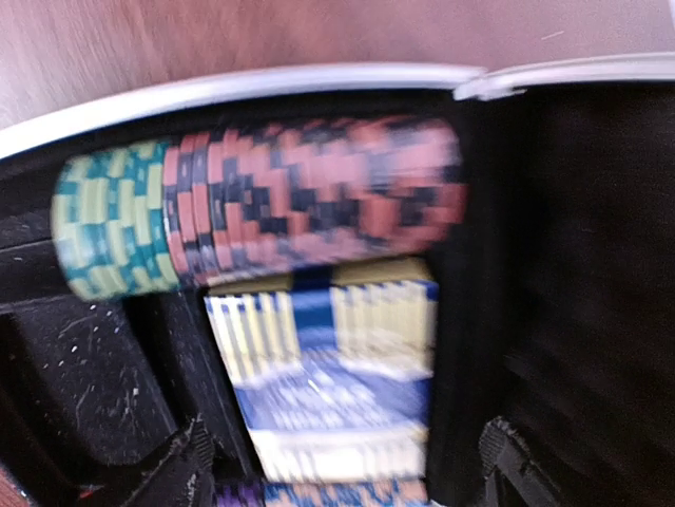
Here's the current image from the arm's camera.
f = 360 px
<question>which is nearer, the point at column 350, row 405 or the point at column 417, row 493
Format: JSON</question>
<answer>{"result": "point at column 350, row 405"}</answer>
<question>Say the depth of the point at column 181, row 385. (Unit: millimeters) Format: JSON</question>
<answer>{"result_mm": 123}</answer>
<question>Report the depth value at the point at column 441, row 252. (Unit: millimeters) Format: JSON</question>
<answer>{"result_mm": 99}</answer>
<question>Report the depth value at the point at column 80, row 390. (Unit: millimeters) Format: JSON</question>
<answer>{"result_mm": 114}</answer>
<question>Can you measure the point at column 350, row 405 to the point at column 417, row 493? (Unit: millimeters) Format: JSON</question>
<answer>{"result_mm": 68}</answer>
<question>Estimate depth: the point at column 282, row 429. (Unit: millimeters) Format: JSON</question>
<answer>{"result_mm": 117}</answer>
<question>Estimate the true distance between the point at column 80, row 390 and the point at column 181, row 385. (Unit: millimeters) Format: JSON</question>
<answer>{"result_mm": 48}</answer>
